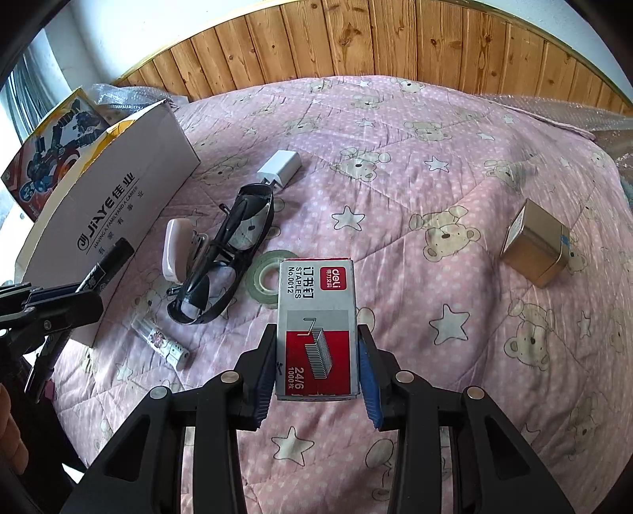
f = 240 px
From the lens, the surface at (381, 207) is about 8.3 inches away.
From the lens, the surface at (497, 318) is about 5.6 inches away.
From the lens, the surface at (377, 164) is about 9.6 inches away.
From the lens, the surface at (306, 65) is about 16.2 inches away.
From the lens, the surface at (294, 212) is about 8.9 inches away.
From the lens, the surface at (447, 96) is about 12.6 inches away.
